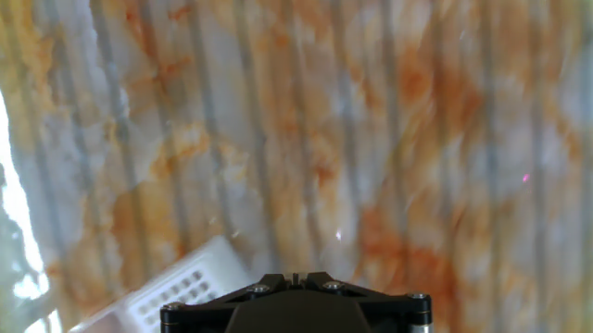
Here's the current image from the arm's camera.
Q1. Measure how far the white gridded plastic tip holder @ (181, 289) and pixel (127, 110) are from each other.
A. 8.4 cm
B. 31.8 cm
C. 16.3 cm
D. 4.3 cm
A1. C

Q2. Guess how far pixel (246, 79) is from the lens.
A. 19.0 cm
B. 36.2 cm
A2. B

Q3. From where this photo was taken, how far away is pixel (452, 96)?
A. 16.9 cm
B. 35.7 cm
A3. B

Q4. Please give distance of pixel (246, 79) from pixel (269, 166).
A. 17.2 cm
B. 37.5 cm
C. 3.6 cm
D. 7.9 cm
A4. D

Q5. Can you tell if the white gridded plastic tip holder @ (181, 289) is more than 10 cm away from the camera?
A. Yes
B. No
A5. A

